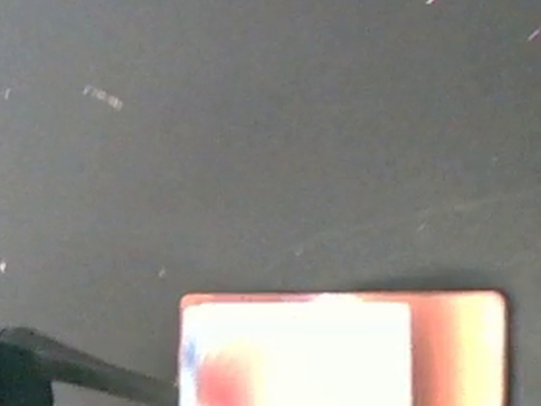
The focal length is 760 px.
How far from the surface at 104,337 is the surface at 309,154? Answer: Straight line: 15.5 centimetres.
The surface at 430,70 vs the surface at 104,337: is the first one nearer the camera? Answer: yes
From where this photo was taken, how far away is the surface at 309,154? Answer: Approximately 30.7 centimetres.
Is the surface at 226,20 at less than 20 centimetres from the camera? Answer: no
